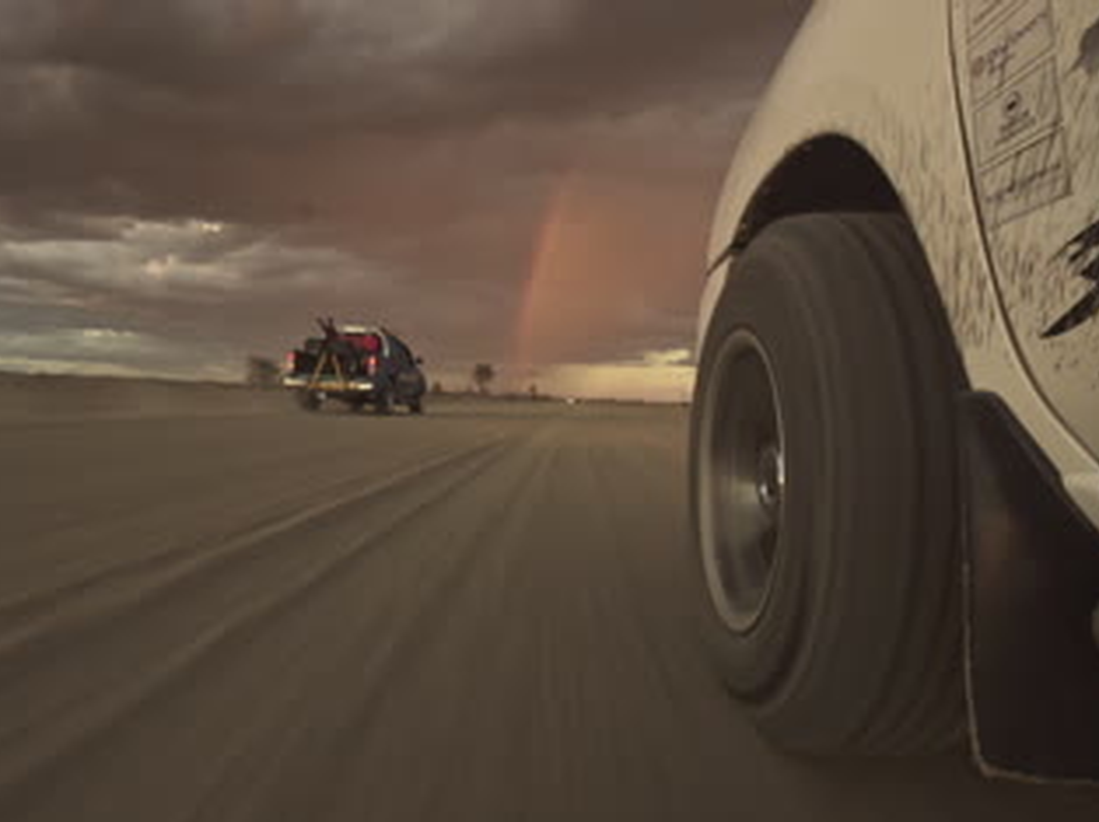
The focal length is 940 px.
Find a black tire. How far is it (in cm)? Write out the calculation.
Position in the image: (831, 487)
Endpoints: (817, 215), (845, 746)
Span in the image = sqrt((845 - 817)**2 + (746 - 215)**2) = 532 px
Real span ~ 83.7 cm
Distance = focal length * real span / span in the image = 940 * 83.7 / 532 = 147.9 cm
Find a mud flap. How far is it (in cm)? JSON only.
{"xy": [1055, 631], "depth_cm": 118.5}
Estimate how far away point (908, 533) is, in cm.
138.7
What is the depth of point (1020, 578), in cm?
118.7
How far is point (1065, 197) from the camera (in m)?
1.142
